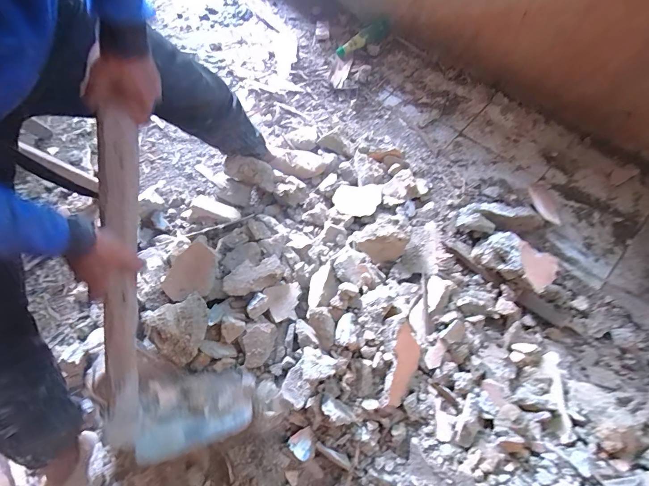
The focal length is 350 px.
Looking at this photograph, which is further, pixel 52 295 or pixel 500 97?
pixel 500 97

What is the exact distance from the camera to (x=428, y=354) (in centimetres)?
77.5

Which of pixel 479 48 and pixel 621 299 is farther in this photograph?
pixel 479 48

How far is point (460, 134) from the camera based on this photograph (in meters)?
1.31

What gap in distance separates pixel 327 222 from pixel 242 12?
1.33m

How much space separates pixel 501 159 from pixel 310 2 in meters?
1.14

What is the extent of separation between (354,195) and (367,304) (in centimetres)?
45.4

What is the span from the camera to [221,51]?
1589 mm

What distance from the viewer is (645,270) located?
1050 millimetres

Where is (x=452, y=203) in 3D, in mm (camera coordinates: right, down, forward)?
(415, -127, 1139)

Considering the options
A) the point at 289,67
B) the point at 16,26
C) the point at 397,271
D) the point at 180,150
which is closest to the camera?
the point at 16,26

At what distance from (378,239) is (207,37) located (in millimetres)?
1408

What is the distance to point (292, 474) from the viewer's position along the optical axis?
720mm

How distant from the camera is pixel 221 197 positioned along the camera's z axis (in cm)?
113.4

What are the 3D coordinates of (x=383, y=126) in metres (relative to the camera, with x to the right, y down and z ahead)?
(0.223, -0.441, 1.325)

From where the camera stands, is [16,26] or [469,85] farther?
[469,85]

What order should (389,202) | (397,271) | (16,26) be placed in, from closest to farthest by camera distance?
(16,26), (397,271), (389,202)

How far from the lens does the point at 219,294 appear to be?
776mm

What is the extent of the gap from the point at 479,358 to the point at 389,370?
0.784 feet

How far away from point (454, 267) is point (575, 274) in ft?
1.22

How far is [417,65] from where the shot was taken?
147.3 cm

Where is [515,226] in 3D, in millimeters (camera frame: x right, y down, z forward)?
(543, -48, 998)

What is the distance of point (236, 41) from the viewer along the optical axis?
162.8cm
